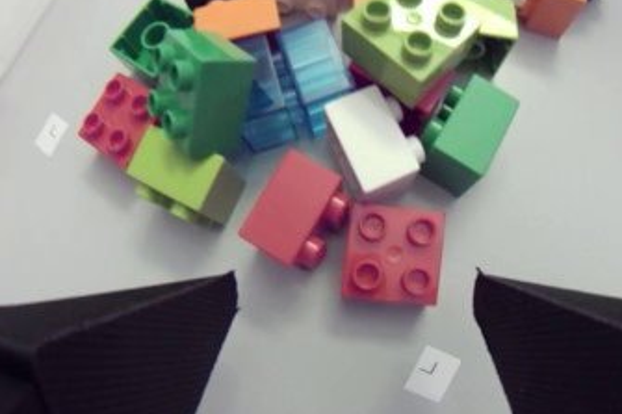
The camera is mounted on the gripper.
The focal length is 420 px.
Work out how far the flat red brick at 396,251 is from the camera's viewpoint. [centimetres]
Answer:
approx. 13.3 centimetres
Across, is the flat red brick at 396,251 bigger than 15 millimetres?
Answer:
yes
